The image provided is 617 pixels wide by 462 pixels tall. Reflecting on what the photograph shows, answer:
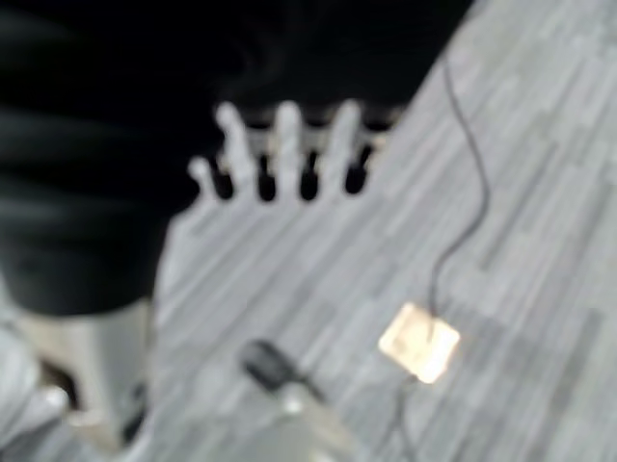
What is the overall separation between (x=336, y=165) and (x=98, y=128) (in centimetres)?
74.6

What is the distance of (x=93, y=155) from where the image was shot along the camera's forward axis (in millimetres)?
66

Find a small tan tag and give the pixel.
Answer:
(419, 341)

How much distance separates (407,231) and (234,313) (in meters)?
0.410

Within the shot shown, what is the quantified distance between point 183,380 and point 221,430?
0.116 metres

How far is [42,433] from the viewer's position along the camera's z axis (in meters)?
0.489

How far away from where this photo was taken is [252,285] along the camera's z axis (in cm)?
65.0

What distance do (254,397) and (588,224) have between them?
759mm

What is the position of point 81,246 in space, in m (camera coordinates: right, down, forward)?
(-0.056, 0.000, 0.081)

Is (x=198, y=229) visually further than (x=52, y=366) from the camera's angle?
Yes

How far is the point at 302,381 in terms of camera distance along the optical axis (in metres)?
0.558

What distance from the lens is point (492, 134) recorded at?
0.757 meters

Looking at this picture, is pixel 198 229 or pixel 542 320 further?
pixel 198 229

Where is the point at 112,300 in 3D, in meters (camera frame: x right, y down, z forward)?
(-0.058, 0.018, 0.098)

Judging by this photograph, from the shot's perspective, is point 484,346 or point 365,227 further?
point 365,227

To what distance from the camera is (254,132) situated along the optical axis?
123 mm

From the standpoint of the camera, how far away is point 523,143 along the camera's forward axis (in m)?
0.734

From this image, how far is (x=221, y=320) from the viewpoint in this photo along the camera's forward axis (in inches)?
24.57
